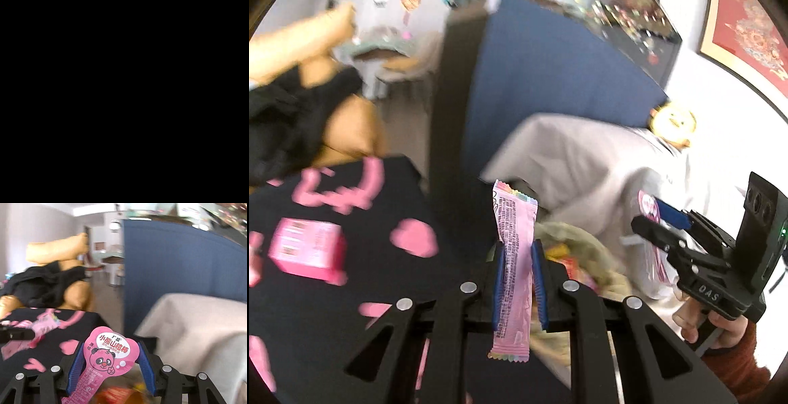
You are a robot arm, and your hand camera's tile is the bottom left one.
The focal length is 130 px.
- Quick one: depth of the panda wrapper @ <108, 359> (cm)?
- About 10.4 centimetres.
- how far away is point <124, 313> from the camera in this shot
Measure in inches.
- I'd say 20.5 inches.
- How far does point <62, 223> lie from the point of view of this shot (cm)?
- Looks like 306.1 centimetres.
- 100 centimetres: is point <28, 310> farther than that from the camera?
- No
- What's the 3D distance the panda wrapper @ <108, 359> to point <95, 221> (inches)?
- Roughly 226.8 inches.
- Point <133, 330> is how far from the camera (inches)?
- The camera is 21.6 inches from point <133, 330>.
